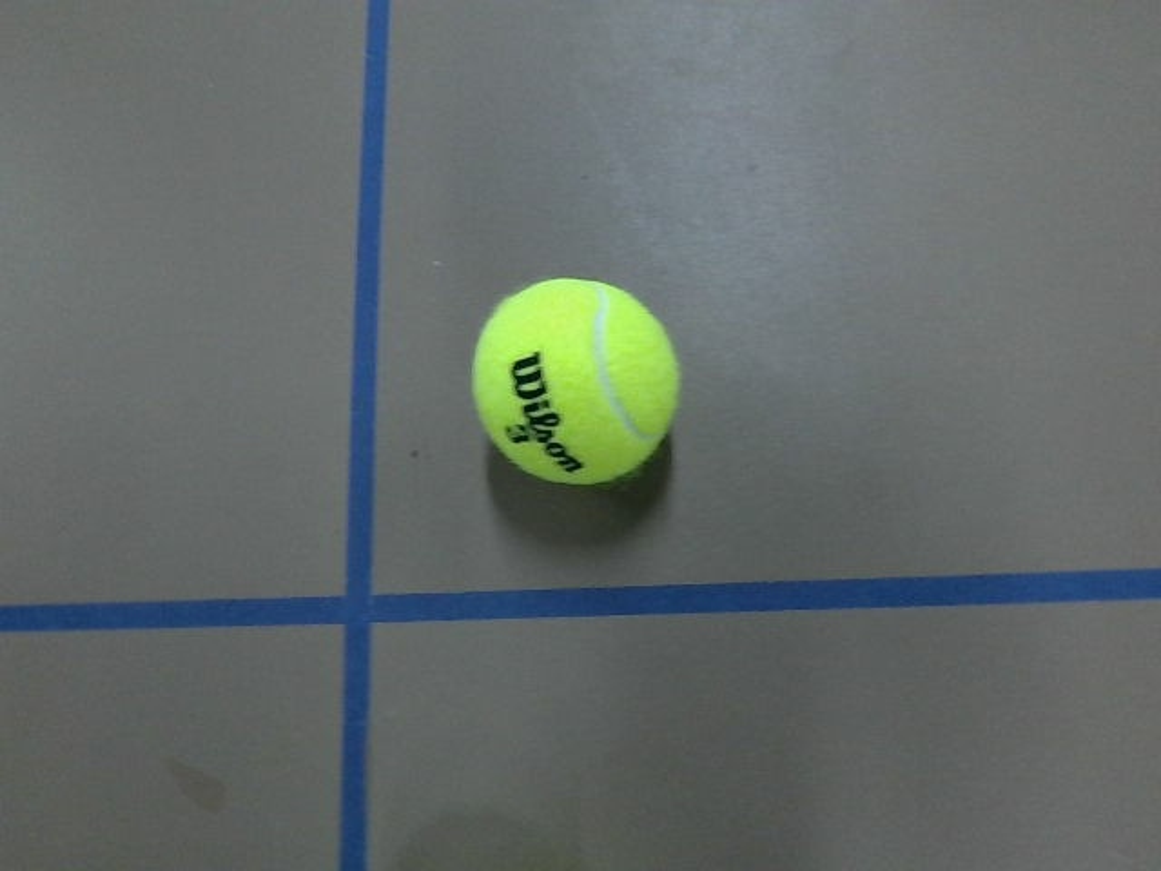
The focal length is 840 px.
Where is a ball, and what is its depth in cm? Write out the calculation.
Pixel: (574, 367)
Endpoints: (474, 381), (679, 381)
Size in pixels = 679 - 474 = 205 px
True size ≈ 6.7 cm
Depth = focal length * true size / size in pixels = 840 * 6.7 / 205 = 27.5 cm
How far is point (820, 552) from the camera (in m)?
0.30
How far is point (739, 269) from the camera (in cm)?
32.4
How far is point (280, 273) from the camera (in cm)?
34.7
